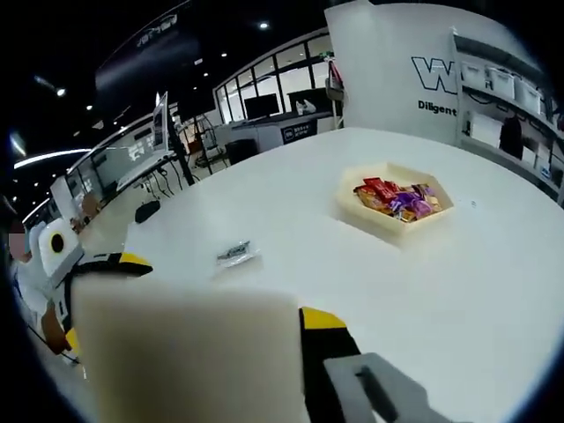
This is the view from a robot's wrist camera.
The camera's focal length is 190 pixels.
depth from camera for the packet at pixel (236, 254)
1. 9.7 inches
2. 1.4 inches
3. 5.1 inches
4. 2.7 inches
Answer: 1
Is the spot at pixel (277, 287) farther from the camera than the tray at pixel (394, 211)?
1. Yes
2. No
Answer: 2
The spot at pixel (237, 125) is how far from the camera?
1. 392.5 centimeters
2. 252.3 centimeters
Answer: 2
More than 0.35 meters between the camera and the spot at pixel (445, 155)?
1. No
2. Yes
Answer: 2
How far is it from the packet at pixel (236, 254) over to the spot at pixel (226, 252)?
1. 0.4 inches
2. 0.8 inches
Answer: 2
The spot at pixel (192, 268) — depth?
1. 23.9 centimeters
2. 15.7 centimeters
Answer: 1
